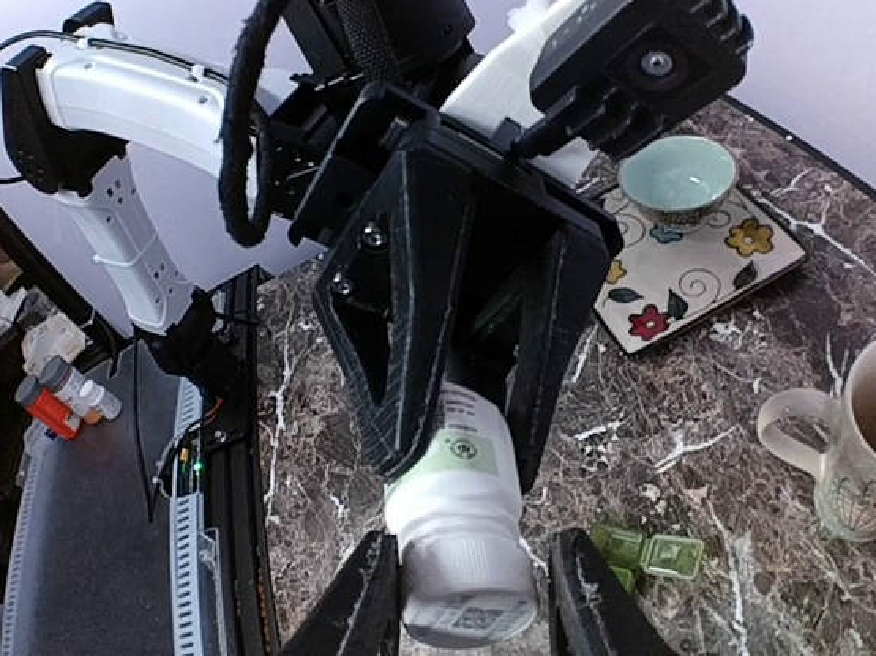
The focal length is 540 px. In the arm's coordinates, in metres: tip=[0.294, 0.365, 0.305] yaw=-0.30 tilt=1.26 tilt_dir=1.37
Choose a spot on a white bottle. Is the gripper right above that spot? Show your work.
White bottle: pixel (453, 510)
Where the gripper would land: (474, 553)
Gap right in the image ≈ -0.002 m
Gap up in the image ≈ 0.008 m
Image right, in the arm's axes = (cos(yaw), sin(yaw)) = (cos(-0.30), sin(-0.30)) = (0.955, -0.296)
Image up, in the arm's axes = (-sin(yaw), cos(yaw)) = (0.296, 0.955)
Move = gap right · image right + gap up · image up = -0.002 · (0.955, -0.296) + 0.008 · (0.296, 0.955) = (0.000, 0.008) m
New position = tip + move = (0.294, 0.365) + (0.000, 0.008) = (0.294, 0.373) m
Length of the move = √(0.000² + 0.008²) = 0.008 m
Lined up (within 0.02 m)? 0.008 < 0.02, so yes
